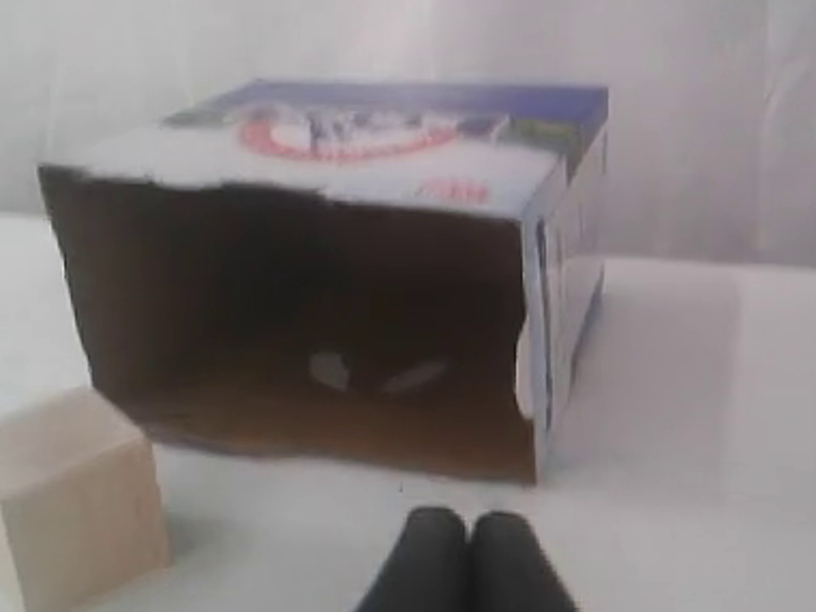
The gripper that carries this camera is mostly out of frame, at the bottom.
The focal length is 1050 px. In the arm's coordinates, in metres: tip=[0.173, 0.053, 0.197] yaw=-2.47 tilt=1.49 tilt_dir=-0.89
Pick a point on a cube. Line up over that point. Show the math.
Cube: pixel (65, 499)
Going straight down, the gripper lands: below the picture
Error right in the picture ~ -0.166 m
Error up in the picture ~ 0.249 m
Picture right, in the arm's axes = (cos(yaw), sin(yaw)) = (cos(-2.47), sin(-2.47)) = (-0.783, -0.622)
Picture up, in the arm's axes = (-sin(yaw), cos(yaw)) = (0.622, -0.783)
Move = error right * picture right + error up * picture up = -0.166 * (-0.783, -0.622) + 0.249 * (0.622, -0.783) = (0.285, -0.092) m
Target = tip + move = (0.173, 0.053) + (0.285, -0.092) = (0.458, -0.039) m
Length of the move = sqrt(0.285**2 + (-0.092)**2) = 0.299 m
Lined up already (within 0.02 m)? 0.299 >= 0.02, so no
